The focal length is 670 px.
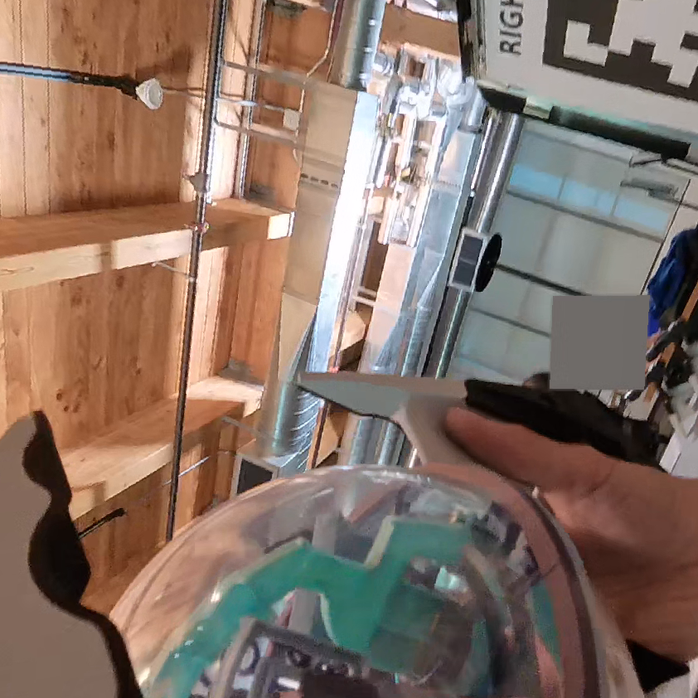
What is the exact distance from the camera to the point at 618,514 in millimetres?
241

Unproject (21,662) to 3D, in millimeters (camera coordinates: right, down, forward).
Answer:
(-36, 35, 73)

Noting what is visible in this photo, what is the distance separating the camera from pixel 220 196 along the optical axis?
4399 mm

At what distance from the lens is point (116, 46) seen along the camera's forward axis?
11.023 feet

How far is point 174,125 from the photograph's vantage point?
3855 mm

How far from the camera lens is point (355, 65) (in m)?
3.735

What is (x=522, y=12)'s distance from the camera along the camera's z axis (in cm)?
61.3

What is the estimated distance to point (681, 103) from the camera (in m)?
0.617

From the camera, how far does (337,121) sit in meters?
3.808

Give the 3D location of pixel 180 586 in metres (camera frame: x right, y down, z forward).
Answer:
(-0.041, 0.061, 0.165)

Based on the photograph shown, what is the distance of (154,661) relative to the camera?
5.98 inches
